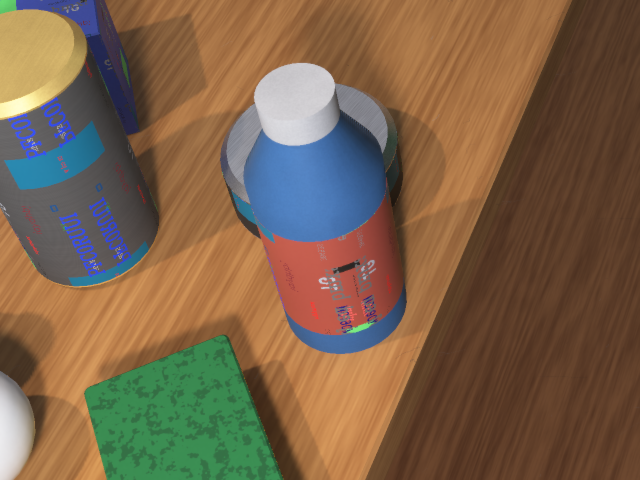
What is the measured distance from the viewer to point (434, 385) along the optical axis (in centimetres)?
121.6

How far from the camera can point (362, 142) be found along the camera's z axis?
0.440m

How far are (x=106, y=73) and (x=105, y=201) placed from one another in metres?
0.094

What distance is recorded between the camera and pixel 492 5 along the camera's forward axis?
0.633 m

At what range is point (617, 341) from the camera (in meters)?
1.214

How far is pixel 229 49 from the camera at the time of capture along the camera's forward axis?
25.41 inches

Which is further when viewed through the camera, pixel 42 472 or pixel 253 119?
pixel 253 119

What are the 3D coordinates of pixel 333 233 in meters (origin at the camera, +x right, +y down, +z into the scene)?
(0.005, -0.002, 0.442)

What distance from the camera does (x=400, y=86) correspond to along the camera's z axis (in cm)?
60.5

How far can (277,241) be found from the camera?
0.453 m

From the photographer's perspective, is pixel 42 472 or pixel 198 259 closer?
pixel 42 472

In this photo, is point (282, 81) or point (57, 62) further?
point (57, 62)

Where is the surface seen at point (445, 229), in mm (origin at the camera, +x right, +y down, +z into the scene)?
(59, -5, 540)

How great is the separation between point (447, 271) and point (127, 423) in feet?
0.525

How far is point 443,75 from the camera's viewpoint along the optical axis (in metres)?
0.605

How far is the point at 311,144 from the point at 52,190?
0.133 meters

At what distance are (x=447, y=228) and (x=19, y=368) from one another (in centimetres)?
20.8
